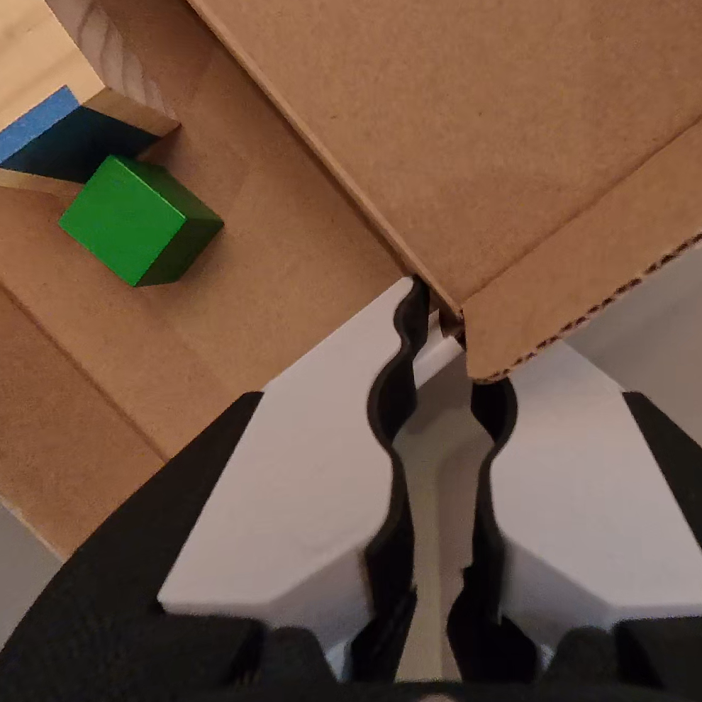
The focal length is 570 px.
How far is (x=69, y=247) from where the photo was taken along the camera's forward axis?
18.8 cm

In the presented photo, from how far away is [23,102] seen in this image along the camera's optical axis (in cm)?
14.2

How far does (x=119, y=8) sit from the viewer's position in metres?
0.171

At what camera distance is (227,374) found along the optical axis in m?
0.187

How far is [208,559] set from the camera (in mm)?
72

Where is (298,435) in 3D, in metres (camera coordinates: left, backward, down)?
(0.007, -0.088, 0.013)

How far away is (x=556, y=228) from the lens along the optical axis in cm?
10.4

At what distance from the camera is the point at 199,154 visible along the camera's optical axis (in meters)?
0.175

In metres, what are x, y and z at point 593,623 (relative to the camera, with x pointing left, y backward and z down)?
(-0.027, -0.061, 0.030)

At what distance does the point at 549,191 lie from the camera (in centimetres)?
10.2

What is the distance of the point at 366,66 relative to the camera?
10.9cm

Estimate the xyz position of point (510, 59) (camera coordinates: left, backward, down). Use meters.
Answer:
(-0.029, -0.096, -0.052)
